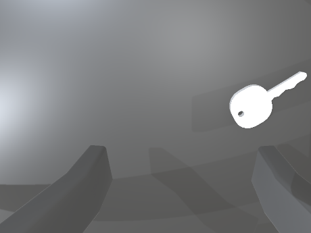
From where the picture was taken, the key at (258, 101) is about 11.1 cm away.
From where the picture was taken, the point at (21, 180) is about 17.2 cm away.
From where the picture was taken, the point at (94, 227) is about 18.5 cm away.
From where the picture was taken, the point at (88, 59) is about 11.6 cm away.
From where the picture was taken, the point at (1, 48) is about 11.9 cm away.
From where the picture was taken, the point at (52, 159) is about 15.2 cm away.
